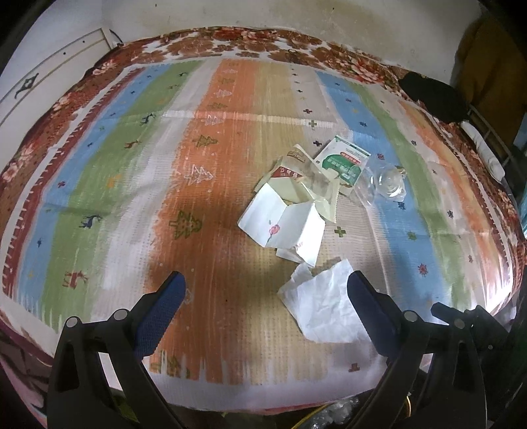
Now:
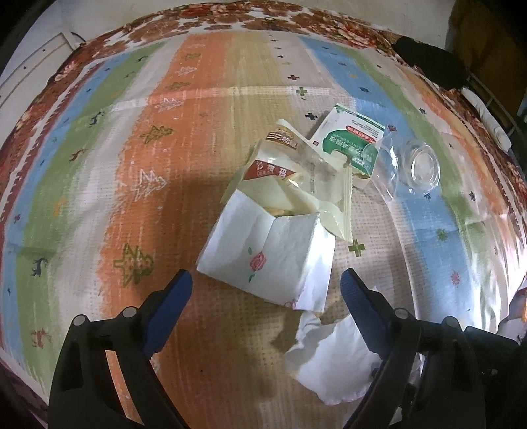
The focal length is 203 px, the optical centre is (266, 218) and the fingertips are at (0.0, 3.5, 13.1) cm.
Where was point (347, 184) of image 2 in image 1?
[335, 189]
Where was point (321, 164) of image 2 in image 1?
[320, 175]
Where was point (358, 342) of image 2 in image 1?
[333, 291]
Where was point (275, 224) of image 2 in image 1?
[287, 208]
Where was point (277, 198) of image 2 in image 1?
[289, 193]
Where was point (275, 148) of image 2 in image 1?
[290, 162]
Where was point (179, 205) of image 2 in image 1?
[222, 191]
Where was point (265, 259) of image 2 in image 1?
[279, 229]
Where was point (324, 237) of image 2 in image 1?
[317, 218]
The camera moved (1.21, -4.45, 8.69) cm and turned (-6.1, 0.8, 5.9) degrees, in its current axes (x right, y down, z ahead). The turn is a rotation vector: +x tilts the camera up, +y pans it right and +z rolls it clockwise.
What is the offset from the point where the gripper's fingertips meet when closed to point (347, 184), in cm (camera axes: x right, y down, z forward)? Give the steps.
Same point in image 1: (335, 189)
Lens distortion: small
Corrected for the turn = (335, 189) rotated by (6.1, -0.8, -5.9) degrees = (329, 160)
Shift in y = 160 - 184 = -24 px
Pixels from centre = 160 - 218 = -58 px
Depth = (focal length * move down - pixels from centre * move ahead) / shift = (203 * (-4.45) - (-58) * 8.69) / (-24) = (-903.35 - (-504.02)) / (-24) = -399.33 / (-24) = 16.6 cm
Right of the camera ≈ 7.1 cm
Down from the camera ≈ -2.9 cm
Offset = (right, down, depth) - fingertips = (7.1, -2.9, 16.6) - (0.0, 3.5, 13.1) = (7.1, -6.4, 3.5) cm
Between the fingers? no
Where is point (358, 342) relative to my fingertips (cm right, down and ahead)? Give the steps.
Same point in image 1: (333, 291)
Lens distortion: too large to triangulate
Estimated depth ≈ 11.6 cm
Right of the camera ≈ 6.7 cm
Down from the camera ≈ 9.0 cm
Offset = (right, down, depth) - fingertips = (6.7, 9.0, 11.6) - (0.0, 3.5, 13.1) = (6.7, 5.5, -1.5) cm
Between the fingers? no
